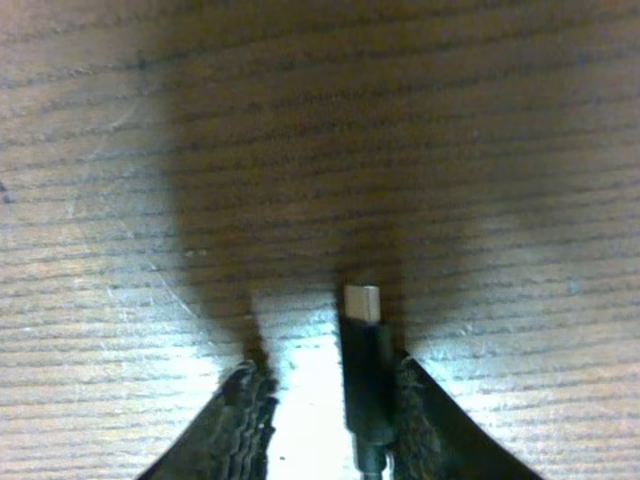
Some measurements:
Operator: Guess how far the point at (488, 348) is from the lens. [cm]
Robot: about 9.2 cm
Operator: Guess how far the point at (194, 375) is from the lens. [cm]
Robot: about 9.7 cm
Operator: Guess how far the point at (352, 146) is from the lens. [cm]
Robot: about 7.6 cm
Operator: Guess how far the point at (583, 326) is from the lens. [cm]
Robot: about 8.9 cm
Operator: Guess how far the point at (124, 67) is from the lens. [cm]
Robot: about 7.2 cm
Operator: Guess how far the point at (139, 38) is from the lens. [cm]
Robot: about 7.0 cm
